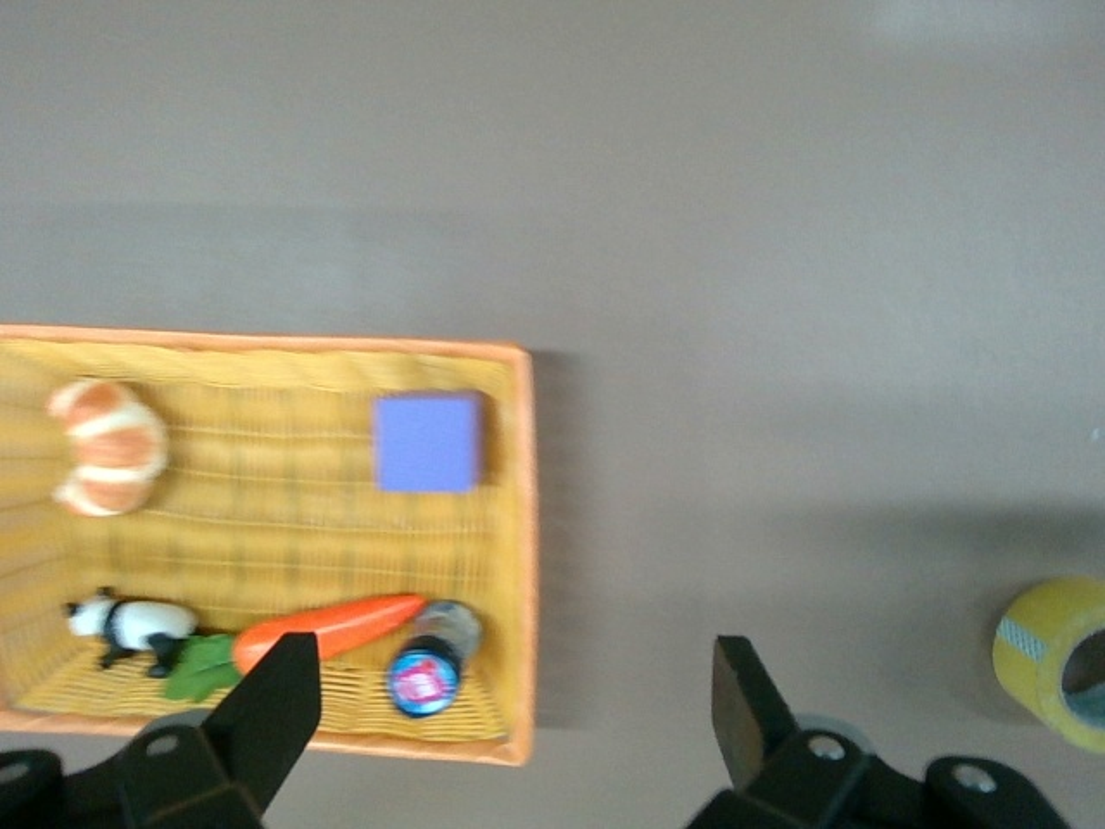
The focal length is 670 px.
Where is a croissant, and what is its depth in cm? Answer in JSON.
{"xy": [116, 436], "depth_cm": 45.4}
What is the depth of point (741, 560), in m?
0.501
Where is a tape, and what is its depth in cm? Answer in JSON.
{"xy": [1048, 643], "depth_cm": 45.4}
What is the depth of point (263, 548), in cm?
50.7
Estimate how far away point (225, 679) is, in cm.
48.6
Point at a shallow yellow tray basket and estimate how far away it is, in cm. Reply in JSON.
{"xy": [266, 518], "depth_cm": 50.4}
